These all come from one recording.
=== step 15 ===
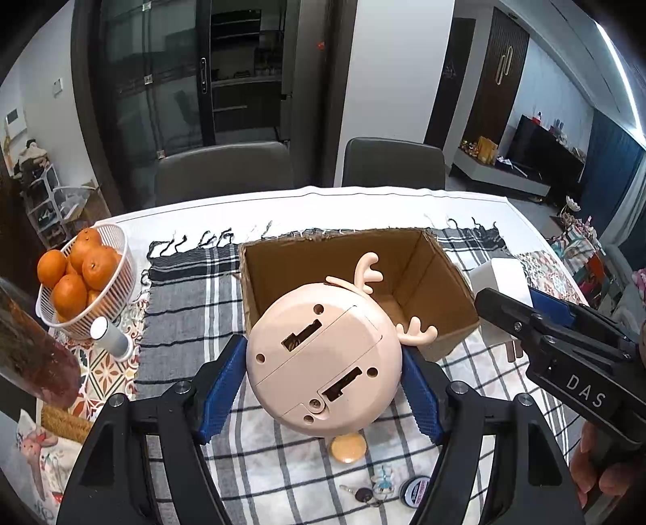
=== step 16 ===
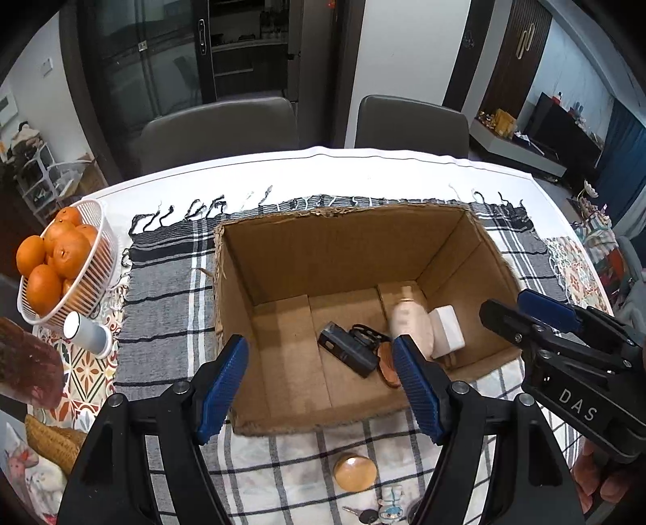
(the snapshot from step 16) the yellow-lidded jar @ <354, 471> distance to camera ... 0.177 m
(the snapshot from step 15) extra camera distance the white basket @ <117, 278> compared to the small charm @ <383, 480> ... 0.101 m
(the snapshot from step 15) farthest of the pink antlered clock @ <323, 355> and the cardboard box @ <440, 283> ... The cardboard box
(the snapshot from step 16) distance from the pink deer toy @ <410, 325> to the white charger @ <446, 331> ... 0.045 m
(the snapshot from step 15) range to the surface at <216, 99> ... 2.307 m
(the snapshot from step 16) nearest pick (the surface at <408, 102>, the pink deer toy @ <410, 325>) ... The pink deer toy @ <410, 325>
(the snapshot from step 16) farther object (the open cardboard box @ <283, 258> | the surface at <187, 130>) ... The surface at <187, 130>
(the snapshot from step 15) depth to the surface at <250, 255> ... 0.260 m
